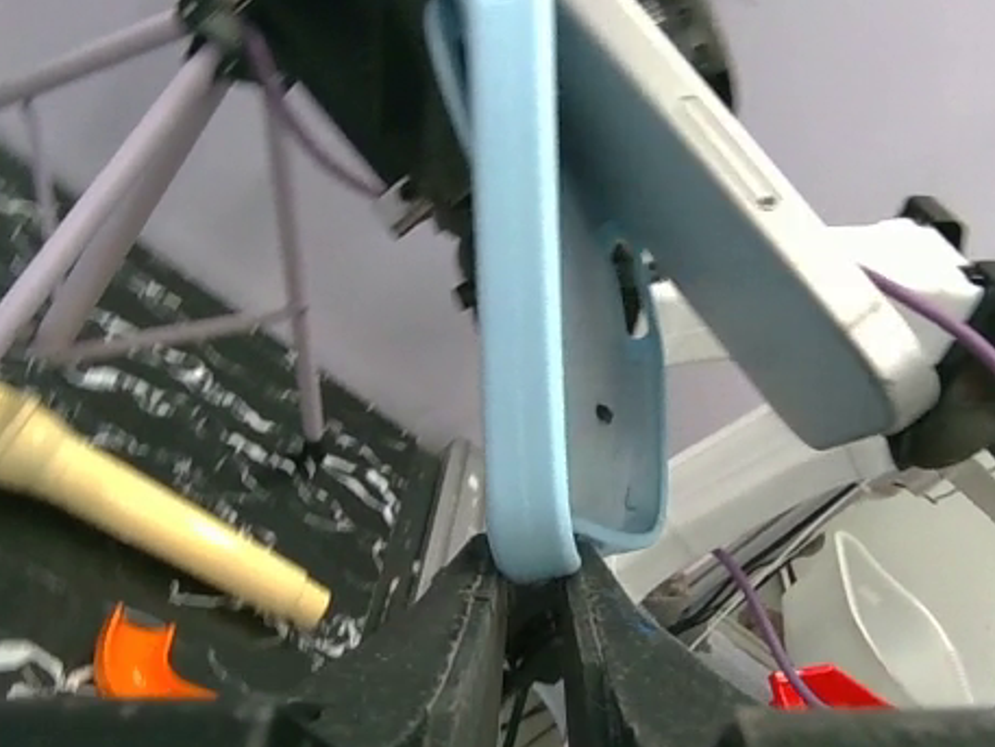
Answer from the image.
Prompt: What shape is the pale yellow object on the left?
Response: A long, tapered cylinder

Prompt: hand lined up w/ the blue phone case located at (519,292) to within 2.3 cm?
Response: No

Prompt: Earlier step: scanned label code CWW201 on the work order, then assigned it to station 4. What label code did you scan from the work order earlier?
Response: CWW201

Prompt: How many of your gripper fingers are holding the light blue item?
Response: Two of your gripper fingers are holding it.

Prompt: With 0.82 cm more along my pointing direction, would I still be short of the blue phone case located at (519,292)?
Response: Yes

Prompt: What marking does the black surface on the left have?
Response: Irregular white streaks

